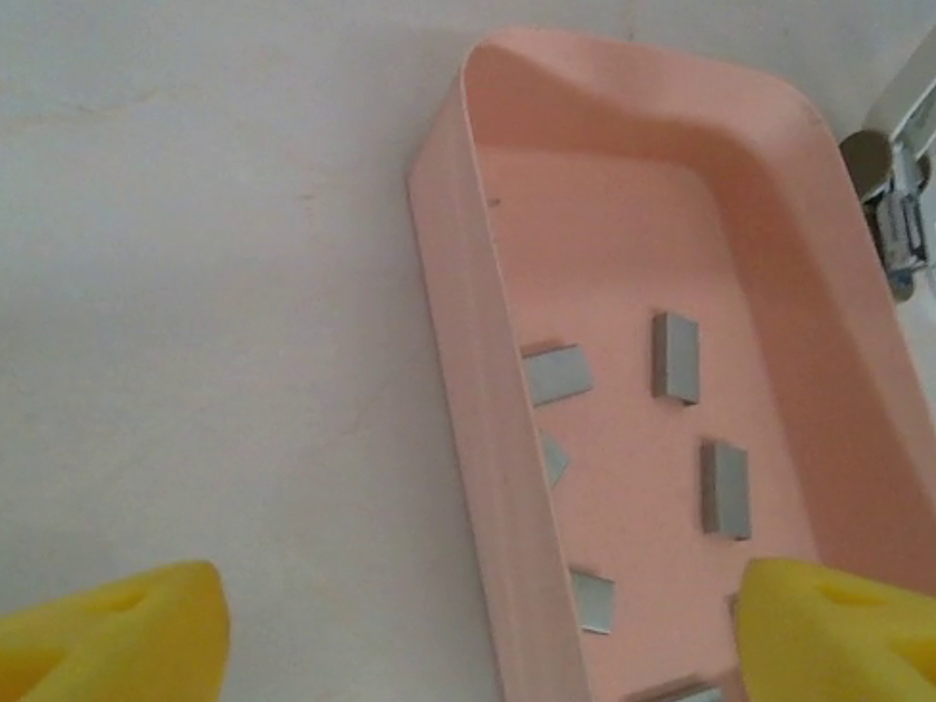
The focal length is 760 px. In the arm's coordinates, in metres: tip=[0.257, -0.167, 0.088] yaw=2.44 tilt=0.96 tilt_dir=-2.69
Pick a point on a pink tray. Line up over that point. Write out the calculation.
Pink tray: pixel (603, 185)
Where the gripper would land: (301, 612)
Offset right in the picture ≈ 0.085 m
Offset up in the picture ≈ 0.123 m
Picture right, in the arm's axes = (cos(yaw), sin(yaw)) = (cos(2.44), sin(2.44)) = (-0.764, 0.645)
Picture up, in the arm's axes = (-sin(yaw), cos(yaw)) = (-0.645, -0.764)
Move = offset right × picture right + offset up × picture up = 0.085 × (-0.764, 0.645) + 0.123 × (-0.645, -0.764) = (-0.144, -0.039) m
Goal = tip + move = (0.257, -0.167) + (-0.144, -0.039) = (0.113, -0.206) m
Distance to move = √((-0.144)² + (-0.039)²) = 0.149 m
Lined up to begin with (within 0.02 m)? 0.149 ≥ 0.02, so no
